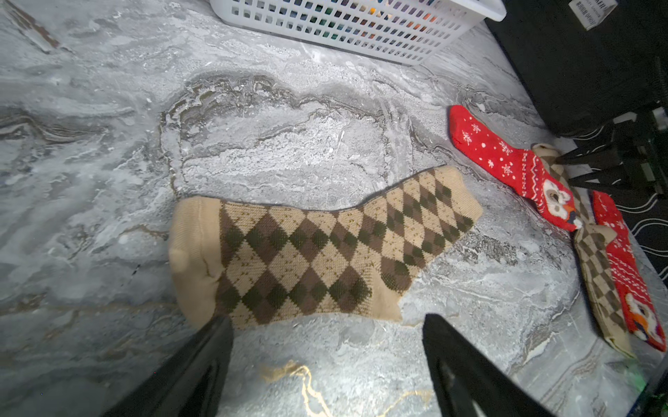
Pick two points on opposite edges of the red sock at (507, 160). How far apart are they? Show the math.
Actual size ≈ 24.5 cm
Edge pixels: (449, 114), (575, 213)
Size in the image = sqrt((575 - 449)^2 + (213 - 114)^2) = 160 px
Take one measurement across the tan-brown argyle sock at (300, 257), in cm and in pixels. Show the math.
Actual size ≈ 25.4 cm
Edge pixels: (172, 274), (457, 238)
Size in the image = sqrt((457 - 172)^2 + (274 - 238)^2) = 287 px
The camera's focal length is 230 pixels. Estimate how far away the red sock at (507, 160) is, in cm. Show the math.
Distance from the camera = focal length * actual size / size in the image = 230 * 24.5 / 160 = 35.2 cm
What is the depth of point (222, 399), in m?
0.132
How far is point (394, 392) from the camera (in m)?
0.172
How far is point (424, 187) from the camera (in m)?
0.259
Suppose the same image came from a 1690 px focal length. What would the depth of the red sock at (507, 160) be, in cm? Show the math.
Distance from the camera = focal length * actual size / size in the image = 1690 * 24.5 / 160 = 258.8 cm
